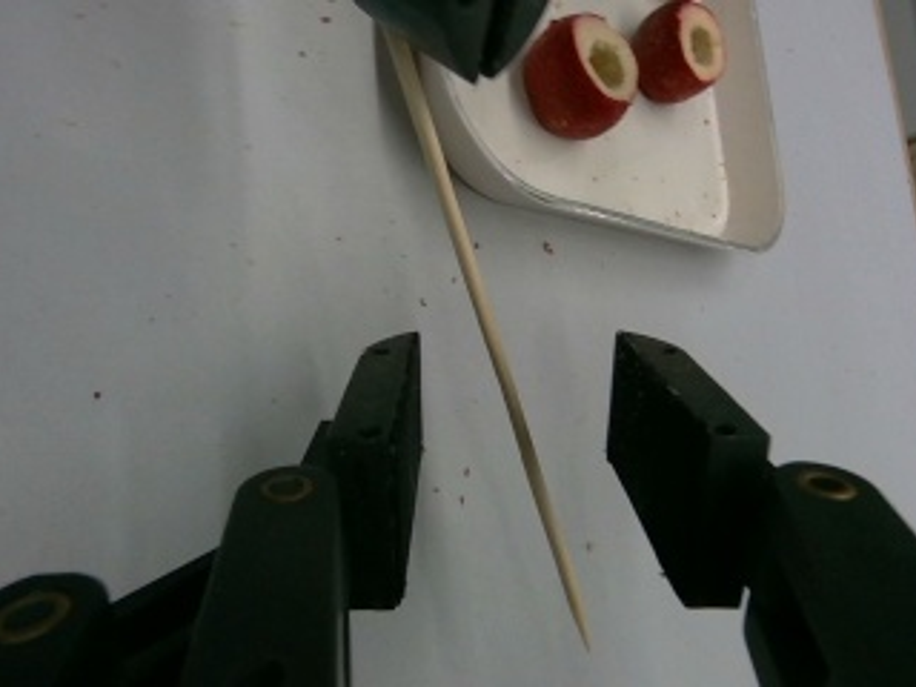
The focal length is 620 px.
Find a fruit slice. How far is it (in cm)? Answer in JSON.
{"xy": [582, 70], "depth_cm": 15.5}
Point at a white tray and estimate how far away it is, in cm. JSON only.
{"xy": [671, 178], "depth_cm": 20.7}
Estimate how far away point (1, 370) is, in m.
0.09
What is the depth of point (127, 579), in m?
0.10
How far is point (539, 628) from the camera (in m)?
0.15
